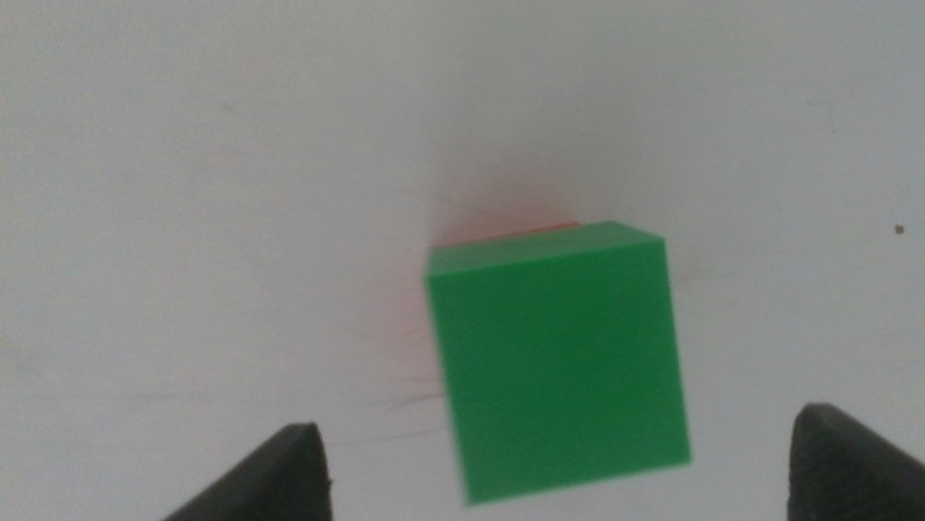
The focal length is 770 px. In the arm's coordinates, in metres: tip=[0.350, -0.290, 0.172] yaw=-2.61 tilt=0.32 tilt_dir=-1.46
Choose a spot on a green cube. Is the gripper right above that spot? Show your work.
Green cube: at (560, 363)
Going straight down, the gripper lands at: (546, 407)
Error right in the picture ≈ 0.003 m
Error up in the picture ≈ 0.009 m
Picture right, in the arm's axes = (cos(yaw), sin(yaw)) = (cos(-2.61), sin(-2.61)) = (-0.862, -0.507)
Picture up, in the arm's axes = (-sin(yaw), cos(yaw)) = (0.507, -0.862)
Move = error right × picture right + error up × picture up = 0.003 × (-0.862, -0.507) + 0.009 × (0.507, -0.862) = (0.002, -0.009) m
Goal = tip + move = (0.350, -0.290) + (0.002, -0.009) = (0.352, -0.299) m
Distance to move = √(0.002² + (-0.009)²) = 0.009 m
Lined up (within 0.02 m)? 0.009 < 0.02, so yes
